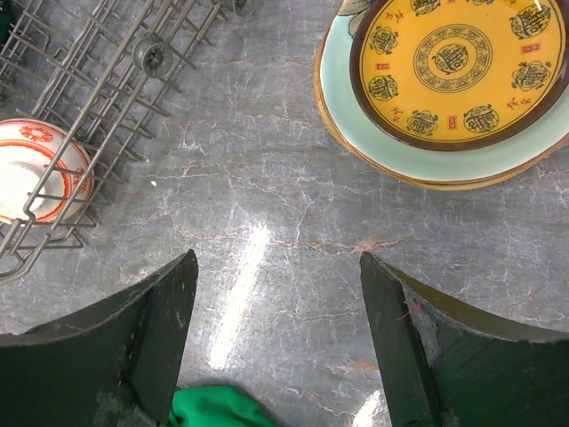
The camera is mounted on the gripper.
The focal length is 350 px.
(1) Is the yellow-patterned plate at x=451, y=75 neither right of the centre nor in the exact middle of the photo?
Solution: no
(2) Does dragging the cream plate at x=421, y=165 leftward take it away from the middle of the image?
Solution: no
